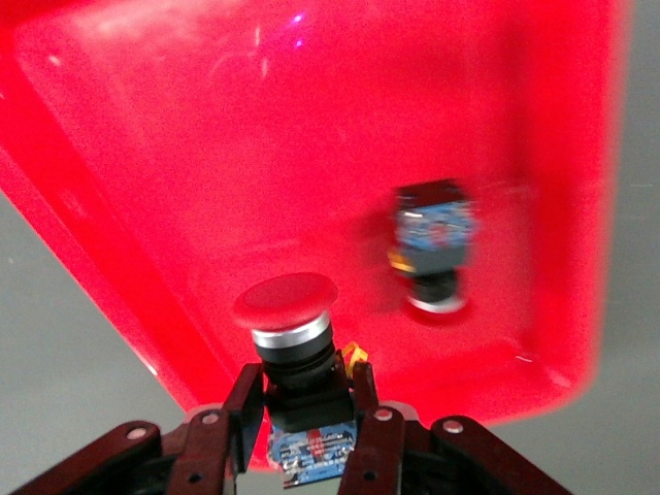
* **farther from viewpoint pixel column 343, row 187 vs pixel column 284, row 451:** pixel column 343, row 187
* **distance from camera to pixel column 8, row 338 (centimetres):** 25.6
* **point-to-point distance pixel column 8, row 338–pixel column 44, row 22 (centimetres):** 19.8
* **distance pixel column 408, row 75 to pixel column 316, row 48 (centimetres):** 4.4
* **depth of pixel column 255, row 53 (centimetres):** 17.7
